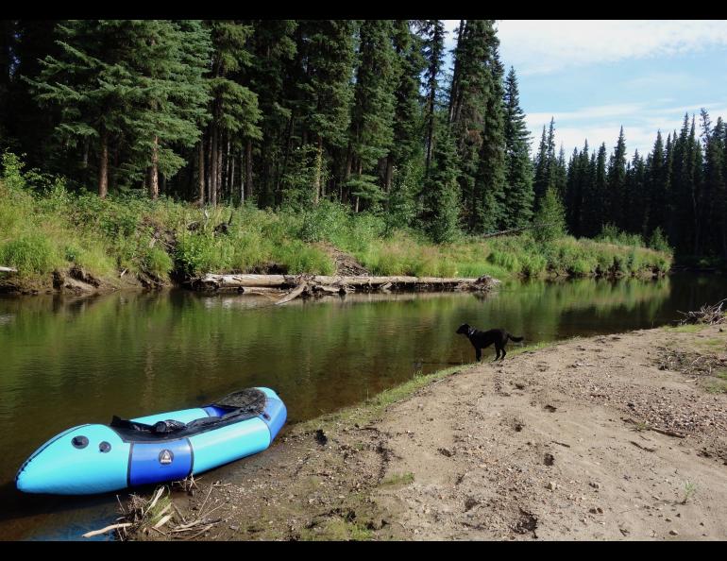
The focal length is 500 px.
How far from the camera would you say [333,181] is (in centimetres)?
4400

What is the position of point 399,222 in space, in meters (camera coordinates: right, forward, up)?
(2.36, 32.44, 3.77)

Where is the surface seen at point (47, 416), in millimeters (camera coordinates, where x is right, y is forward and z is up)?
(-4580, 7246, -1965)

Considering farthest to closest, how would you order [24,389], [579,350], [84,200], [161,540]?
1. [84,200]
2. [579,350]
3. [24,389]
4. [161,540]

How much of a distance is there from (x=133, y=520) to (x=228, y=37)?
27.8m

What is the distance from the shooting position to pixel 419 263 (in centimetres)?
2719

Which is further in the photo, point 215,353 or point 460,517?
point 215,353

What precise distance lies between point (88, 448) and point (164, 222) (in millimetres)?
19096

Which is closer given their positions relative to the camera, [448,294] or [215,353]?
[215,353]

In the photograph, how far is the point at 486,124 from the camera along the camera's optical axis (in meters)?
45.3

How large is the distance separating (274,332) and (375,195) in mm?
24343

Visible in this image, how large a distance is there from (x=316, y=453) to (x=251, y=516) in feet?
4.56

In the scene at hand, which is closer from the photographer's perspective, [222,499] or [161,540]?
[161,540]

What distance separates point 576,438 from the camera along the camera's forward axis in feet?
19.4

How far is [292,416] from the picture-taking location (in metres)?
7.71

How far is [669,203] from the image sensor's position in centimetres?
7381

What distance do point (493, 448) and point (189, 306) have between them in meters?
13.7

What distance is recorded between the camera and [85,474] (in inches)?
196

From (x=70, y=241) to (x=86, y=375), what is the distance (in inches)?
460

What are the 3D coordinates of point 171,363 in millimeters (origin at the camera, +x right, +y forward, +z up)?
(-3990, 10375, -1715)

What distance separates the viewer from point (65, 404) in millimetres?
7730

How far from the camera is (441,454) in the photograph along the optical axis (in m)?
5.62

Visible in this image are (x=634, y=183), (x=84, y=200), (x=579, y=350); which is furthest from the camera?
(x=634, y=183)
